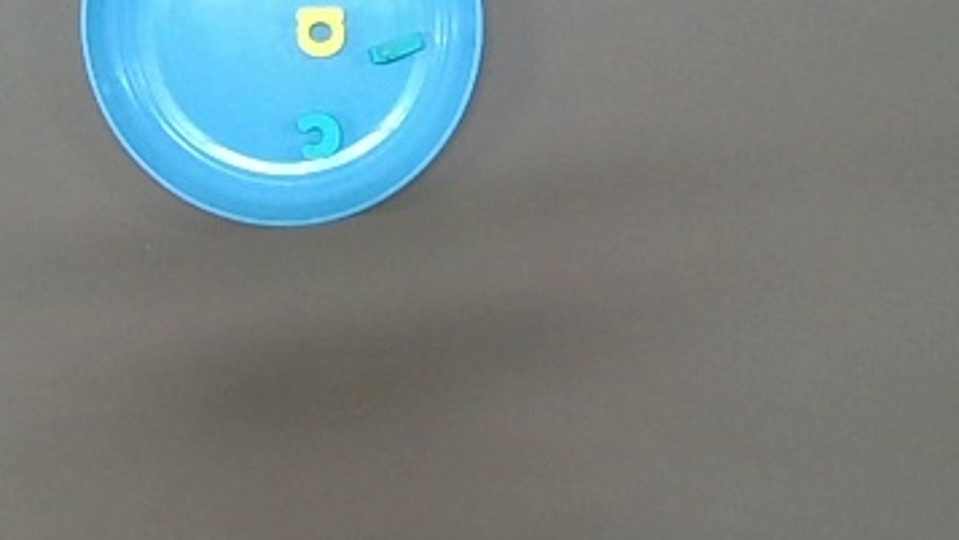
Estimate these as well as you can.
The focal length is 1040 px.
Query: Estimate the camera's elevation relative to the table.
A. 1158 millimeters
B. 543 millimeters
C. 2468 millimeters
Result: B.
